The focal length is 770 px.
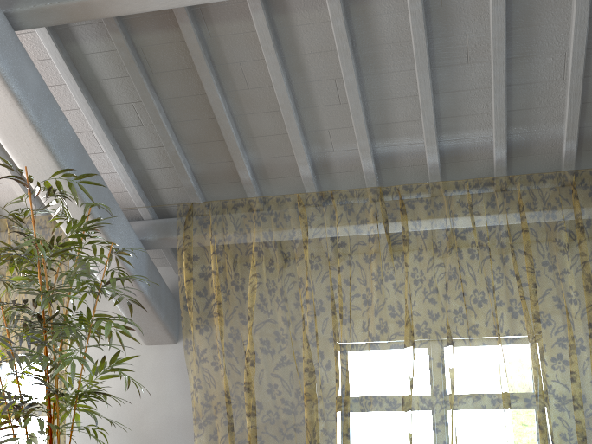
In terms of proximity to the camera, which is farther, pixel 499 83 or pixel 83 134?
pixel 83 134

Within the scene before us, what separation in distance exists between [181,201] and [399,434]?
6165 mm

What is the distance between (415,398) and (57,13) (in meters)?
7.44

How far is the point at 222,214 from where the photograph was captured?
12.1 meters

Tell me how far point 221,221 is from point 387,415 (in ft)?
13.0

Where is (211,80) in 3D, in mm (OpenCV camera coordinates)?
(-511, -858, 4667)

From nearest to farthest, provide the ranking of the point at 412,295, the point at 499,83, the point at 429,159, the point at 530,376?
the point at 499,83 < the point at 429,159 < the point at 530,376 < the point at 412,295

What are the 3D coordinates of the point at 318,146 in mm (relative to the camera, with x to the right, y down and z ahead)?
(147, -500, 5119)

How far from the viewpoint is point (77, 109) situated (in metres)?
5.03

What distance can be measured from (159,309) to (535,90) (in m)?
3.12

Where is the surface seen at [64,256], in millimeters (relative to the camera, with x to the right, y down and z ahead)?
(-1344, 201, 4445)

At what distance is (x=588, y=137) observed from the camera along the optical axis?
4.86m

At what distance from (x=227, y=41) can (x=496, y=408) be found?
6992mm

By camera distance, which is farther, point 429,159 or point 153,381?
point 153,381

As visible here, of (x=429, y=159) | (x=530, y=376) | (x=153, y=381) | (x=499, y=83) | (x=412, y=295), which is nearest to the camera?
(x=499, y=83)

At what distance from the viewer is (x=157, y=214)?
19.1ft

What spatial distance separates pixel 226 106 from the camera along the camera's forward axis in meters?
4.87

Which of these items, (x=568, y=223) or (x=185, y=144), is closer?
(x=185, y=144)

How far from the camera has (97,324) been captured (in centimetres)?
392

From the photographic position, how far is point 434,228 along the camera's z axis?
427 inches

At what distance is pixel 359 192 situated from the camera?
11522mm

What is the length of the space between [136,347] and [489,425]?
5674mm

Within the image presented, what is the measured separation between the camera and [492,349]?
10398 mm
